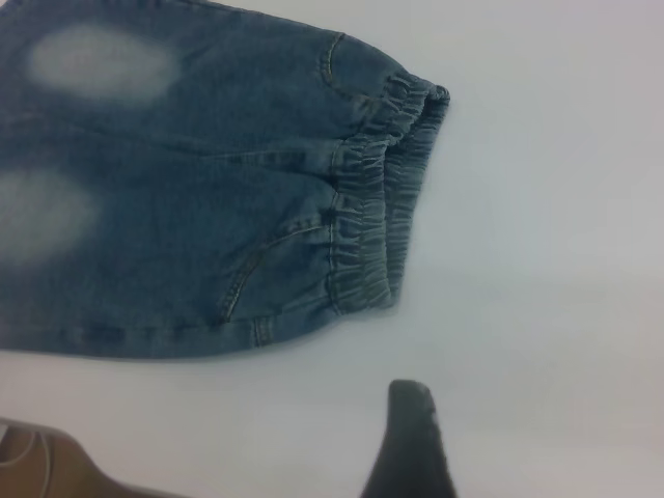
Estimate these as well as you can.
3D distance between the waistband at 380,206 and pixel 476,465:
20.3 cm
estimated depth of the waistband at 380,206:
49.5 cm
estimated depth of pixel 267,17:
62.6 cm
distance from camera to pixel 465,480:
38.9 cm
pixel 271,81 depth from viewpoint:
57.9 cm
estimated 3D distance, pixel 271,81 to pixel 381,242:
20.2 cm
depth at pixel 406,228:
48.6 cm
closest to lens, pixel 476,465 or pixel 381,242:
pixel 476,465
